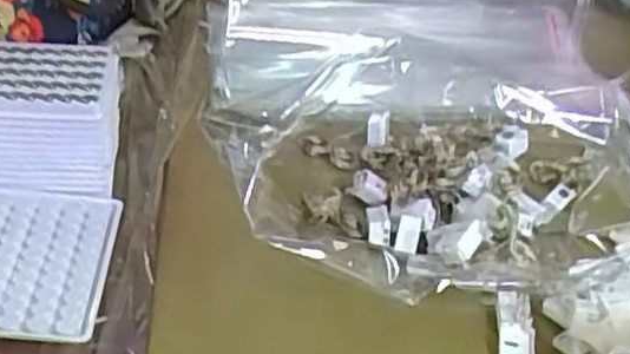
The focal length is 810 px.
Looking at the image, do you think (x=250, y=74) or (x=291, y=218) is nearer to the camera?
(x=291, y=218)

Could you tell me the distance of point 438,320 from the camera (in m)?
0.461

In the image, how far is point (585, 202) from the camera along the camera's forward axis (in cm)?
55.5

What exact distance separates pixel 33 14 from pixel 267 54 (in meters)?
0.191

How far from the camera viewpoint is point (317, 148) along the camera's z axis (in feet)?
1.908

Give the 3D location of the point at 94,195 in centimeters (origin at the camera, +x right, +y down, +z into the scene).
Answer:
(-15.0, 1.2, 55.0)

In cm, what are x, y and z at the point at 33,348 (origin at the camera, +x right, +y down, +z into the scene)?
(-16.0, 9.8, 45.9)

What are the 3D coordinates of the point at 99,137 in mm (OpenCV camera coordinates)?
(-144, -26, 542)

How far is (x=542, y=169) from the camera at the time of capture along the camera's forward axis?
603mm

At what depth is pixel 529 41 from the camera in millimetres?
751

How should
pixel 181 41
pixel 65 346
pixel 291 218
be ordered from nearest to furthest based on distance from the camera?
pixel 65 346
pixel 291 218
pixel 181 41

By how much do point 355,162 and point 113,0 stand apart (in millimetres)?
284

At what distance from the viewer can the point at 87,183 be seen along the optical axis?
1.799 feet

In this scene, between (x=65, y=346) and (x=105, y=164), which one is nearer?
(x=65, y=346)

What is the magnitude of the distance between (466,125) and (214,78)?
0.196 m

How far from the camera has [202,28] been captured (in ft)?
2.451

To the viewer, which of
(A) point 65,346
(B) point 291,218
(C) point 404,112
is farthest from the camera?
(C) point 404,112

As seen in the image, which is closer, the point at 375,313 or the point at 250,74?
the point at 375,313

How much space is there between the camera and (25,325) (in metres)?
0.451

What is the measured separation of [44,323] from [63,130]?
13.7 centimetres

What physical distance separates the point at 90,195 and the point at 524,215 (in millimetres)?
287

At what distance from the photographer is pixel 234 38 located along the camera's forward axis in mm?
708

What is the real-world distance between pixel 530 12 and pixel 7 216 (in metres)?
0.523
